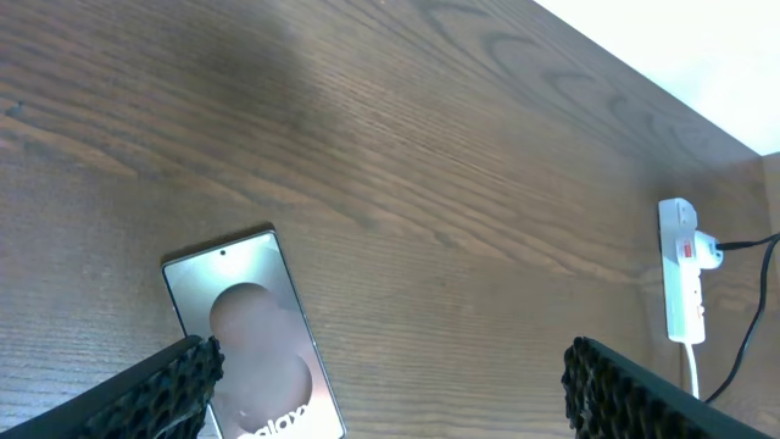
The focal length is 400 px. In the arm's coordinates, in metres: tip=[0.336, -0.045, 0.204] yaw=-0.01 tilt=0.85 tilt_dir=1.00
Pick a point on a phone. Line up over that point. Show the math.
Phone: at (234, 294)
Where the gripper would land: (233, 327)
Gap right in the picture ≈ -0.001 m
Gap up in the picture ≈ 0.022 m
Picture right, in the arm's axes = (cos(yaw), sin(yaw)) = (cos(-0.01), sin(-0.01)) = (1.000, -0.010)
Picture up, in the arm's axes = (-sin(yaw), cos(yaw)) = (0.010, 1.000)
Move = gap right × picture right + gap up × picture up = -0.001 × (1.000, -0.010) + 0.022 × (0.010, 1.000) = (-0.001, 0.022) m
New position = tip + move = (0.336, -0.045) + (-0.001, 0.022) = (0.335, -0.023) m
Distance to move = √((-0.001)² + 0.022²) = 0.022 m
Lined up to begin with (within 0.02 m)? 0.022 ≥ 0.02, so no
